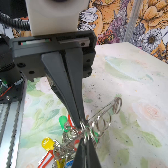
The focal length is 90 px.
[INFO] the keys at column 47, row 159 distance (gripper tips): 16.2 cm
